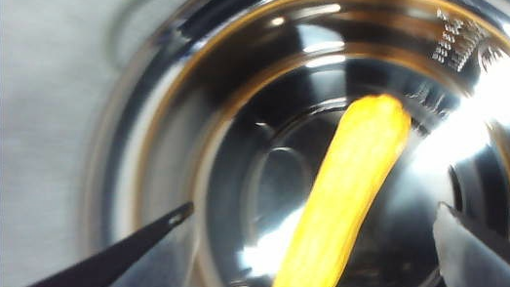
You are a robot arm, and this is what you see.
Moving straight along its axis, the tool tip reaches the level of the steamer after 67 millimetres.
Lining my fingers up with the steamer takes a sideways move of 86 millimetres to the left.
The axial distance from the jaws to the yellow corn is 86 millimetres.
